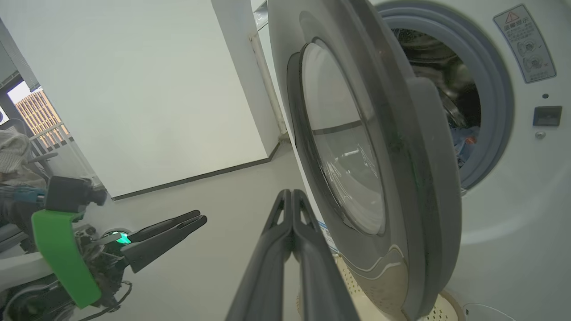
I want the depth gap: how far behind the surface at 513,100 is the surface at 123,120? 5.3 feet.
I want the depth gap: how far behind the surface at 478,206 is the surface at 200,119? 4.8 feet.
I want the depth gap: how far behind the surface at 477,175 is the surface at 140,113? 5.0 feet.
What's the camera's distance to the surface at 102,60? 5.5 feet.
